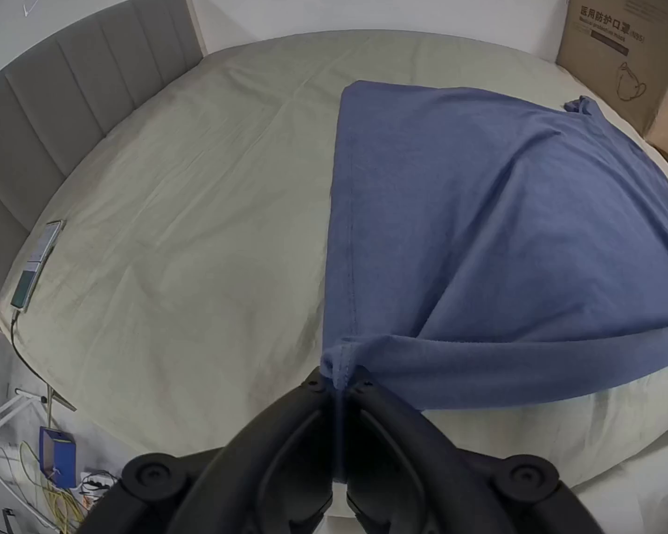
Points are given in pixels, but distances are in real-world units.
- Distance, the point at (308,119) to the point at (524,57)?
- Around 91 cm.
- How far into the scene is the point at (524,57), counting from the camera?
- Roughly 56 cm from the viewpoint.
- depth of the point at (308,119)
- Maybe 32 cm.
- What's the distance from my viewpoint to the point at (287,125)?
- I'd say 32 cm.
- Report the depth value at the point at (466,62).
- Close to 46 cm.
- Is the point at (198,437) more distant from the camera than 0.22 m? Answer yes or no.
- no
